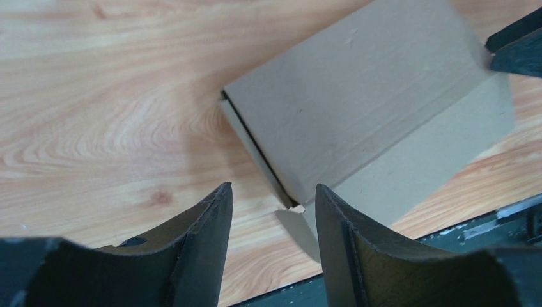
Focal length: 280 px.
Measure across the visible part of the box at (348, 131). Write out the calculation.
True span ≈ 17.6 cm
Edge pixels: (267, 179), (487, 52)
Span in the image = √((487 - 267)² + (179 - 52)²) = 254 px
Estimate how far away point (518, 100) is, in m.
0.317
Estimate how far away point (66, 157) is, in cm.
19.9
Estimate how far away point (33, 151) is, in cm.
19.3
